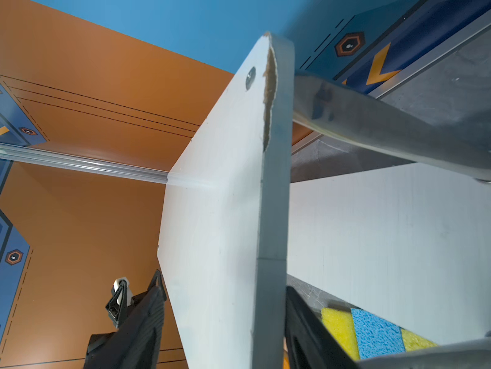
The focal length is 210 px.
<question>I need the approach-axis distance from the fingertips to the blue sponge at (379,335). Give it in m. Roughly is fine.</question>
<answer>0.12 m</answer>
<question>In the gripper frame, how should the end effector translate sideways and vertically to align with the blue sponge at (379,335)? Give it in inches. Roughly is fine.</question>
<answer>10 in right, 11 in down</answer>
